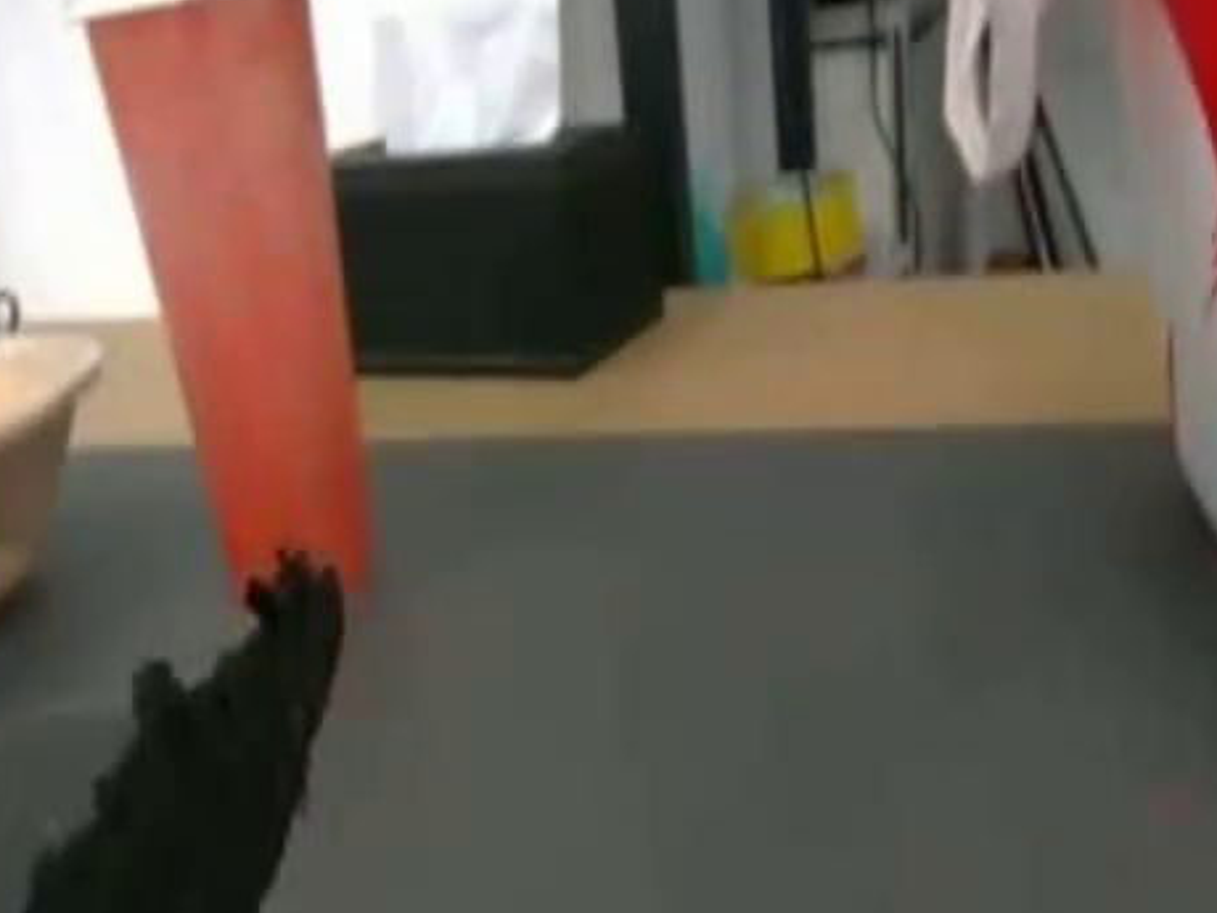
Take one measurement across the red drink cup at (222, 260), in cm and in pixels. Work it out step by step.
Actual size ≈ 6.8 cm
Edge pixels: (146, 268), (340, 248)
Size in pixels = √((340 - 146)² + (268 - 248)²) = 195 px
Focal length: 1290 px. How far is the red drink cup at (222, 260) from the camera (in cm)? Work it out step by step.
Depth = focal length × actual size / size in pixels = 1290 × 6.8 / 195 = 45.0 cm
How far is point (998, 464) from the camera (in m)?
0.58
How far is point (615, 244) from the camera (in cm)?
78.2
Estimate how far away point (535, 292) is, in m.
0.74
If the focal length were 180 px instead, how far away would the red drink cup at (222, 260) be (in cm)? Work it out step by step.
Depth = focal length × actual size / size in pixels = 180 × 6.8 / 195 = 6.3 cm
